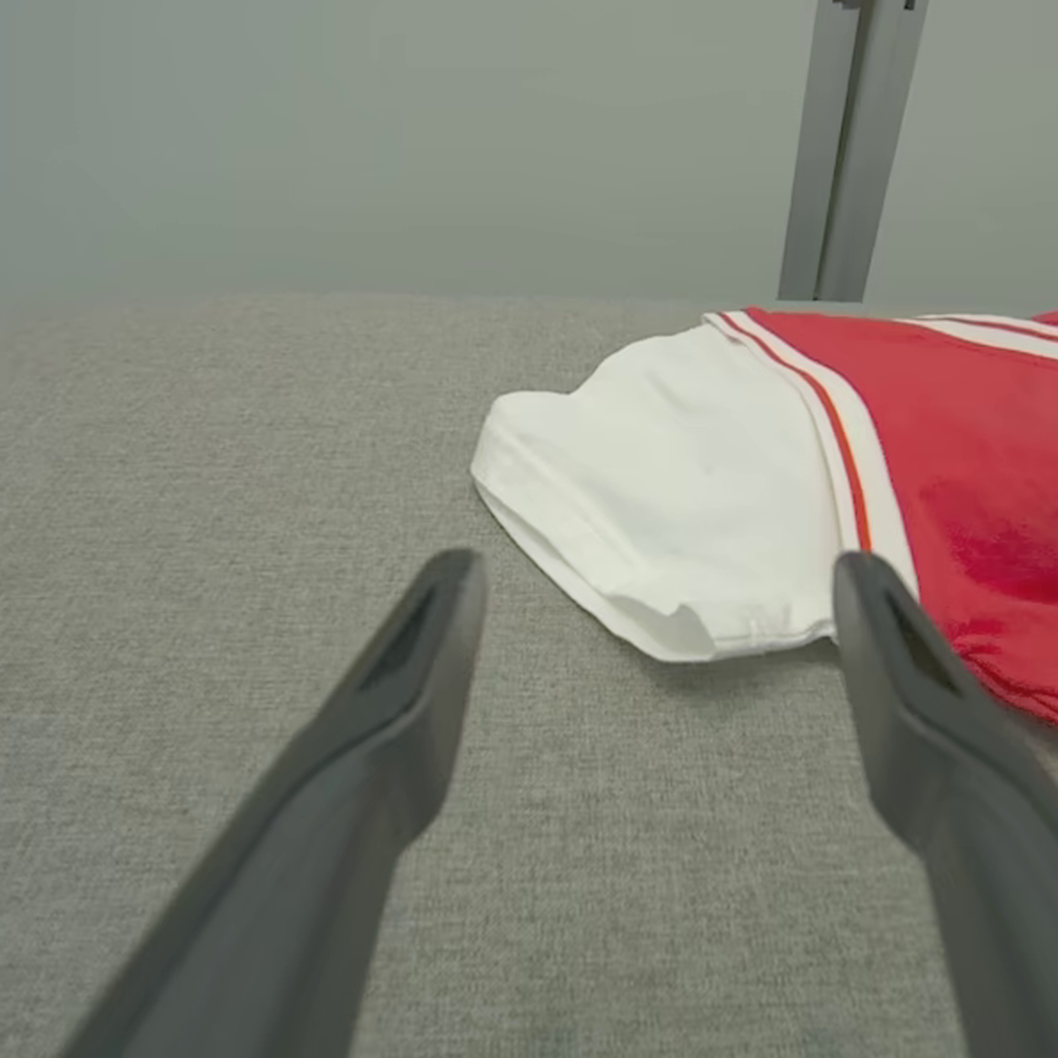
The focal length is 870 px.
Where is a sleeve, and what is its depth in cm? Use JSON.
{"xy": [653, 477], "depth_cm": 25.2}
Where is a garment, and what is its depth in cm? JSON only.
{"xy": [1055, 456], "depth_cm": 23.2}
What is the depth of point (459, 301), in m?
0.402
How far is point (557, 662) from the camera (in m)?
0.220
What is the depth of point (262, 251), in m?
0.671
